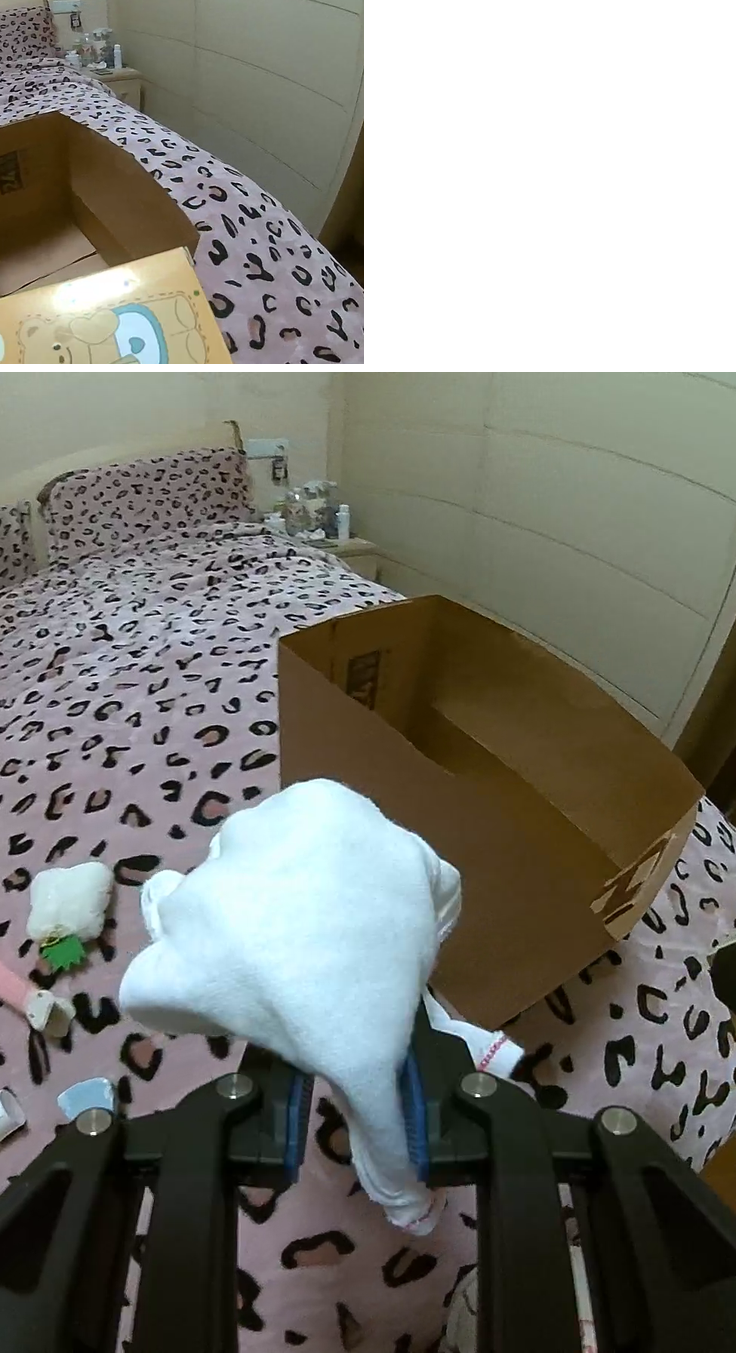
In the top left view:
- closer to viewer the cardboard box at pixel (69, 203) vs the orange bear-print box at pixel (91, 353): The orange bear-print box.
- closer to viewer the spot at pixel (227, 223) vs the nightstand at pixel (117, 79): The spot at pixel (227, 223).
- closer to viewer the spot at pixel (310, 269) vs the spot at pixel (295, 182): The spot at pixel (310, 269).
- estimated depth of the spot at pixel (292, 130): 1.06 m.
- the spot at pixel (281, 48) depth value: 0.99 m.
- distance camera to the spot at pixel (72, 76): 1.11 m.
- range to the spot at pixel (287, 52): 0.97 m.
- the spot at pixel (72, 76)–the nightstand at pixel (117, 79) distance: 0.64 m.
